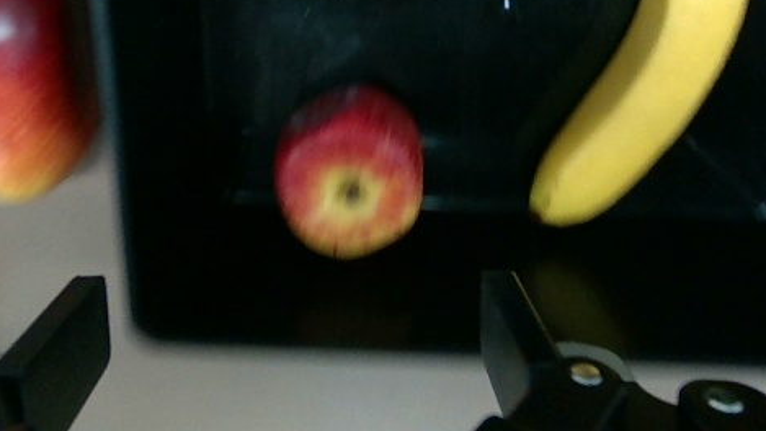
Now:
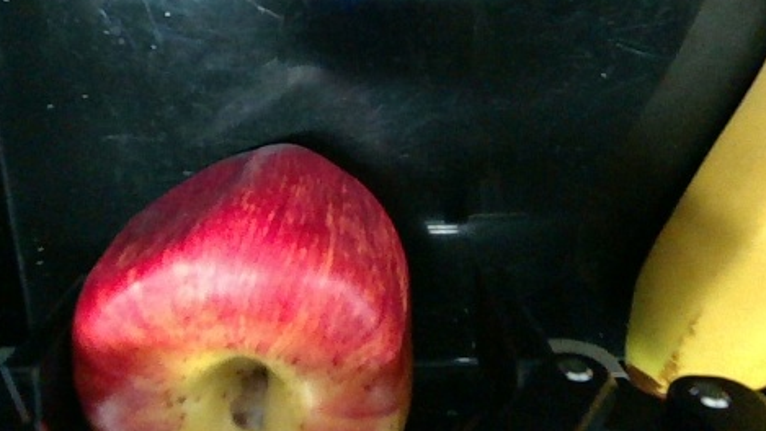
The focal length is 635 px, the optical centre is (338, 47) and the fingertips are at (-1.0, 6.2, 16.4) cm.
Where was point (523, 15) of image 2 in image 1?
[492, 26]
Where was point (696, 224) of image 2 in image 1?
[567, 135]
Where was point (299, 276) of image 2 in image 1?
[377, 139]
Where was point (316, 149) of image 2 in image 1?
[376, 85]
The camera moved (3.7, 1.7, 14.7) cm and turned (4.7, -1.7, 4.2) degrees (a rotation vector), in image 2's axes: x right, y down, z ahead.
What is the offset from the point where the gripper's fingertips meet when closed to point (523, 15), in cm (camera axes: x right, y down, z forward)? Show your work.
Match in image 1: (492, 26)
Lens distortion: small
With the camera's turn undone = (492, 26) rotated by (-4.7, 1.7, -4.2) degrees = (512, 66)
Parallax in y = 66 - 15 = 51 px
Pixels from centre = 66 - 47 = 19 px
Depth = (focal length * move down - pixels from centre * move ahead) / parallax = (635 * 1.7 - 19 * 14.7) / 51 = (1079.5 - 279.3) / 51 = 800.2 / 51 = 15.7 cm
Right of the camera = (x - centre x) * depth / focal length = (523 - 338) * 15.7 / 635 = 4.6 cm
Down from the camera = (y - centre y) * depth / focal length = (15 - 47) * 15.7 / 635 = -0.8 cm
Offset = (right, down, depth) - fingertips = (4.6, -0.8, 15.7) - (-1.0, 6.2, 16.4) = (5.6, -7.0, -0.7) cm
Between the fingers? no
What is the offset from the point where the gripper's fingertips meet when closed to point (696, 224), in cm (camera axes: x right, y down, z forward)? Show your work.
Match in image 1: (567, 135)
Lens distortion: small
With the camera's turn undone = (567, 135) rotated by (-4.7, 1.7, -4.2) degrees = (600, 172)
Parallax in x = 600 - 696 = -96 px
Pixels from centre = 600 - 338 = 262 px
Depth = (focal length * move right - pixels from centre * move ahead) / parallax = (635 * 3.7 - 262 * 14.7) / (-96) = (2349.5 - 3851.4) / (-96) = -1501.9 / (-96) = 15.6 cm
Right of the camera = (x - centre x) * depth / focal length = (696 - 338) * 15.6 / 635 = 8.8 cm
Down from the camera = (y - centre y) * depth / focal length = (224 - 47) * 15.6 / 635 = 4.3 cm
Offset = (right, down, depth) - fingertips = (8.8, 4.3, 15.6) - (-1.0, 6.2, 16.4) = (9.8, -1.9, -0.8) cm
Between the fingers? no
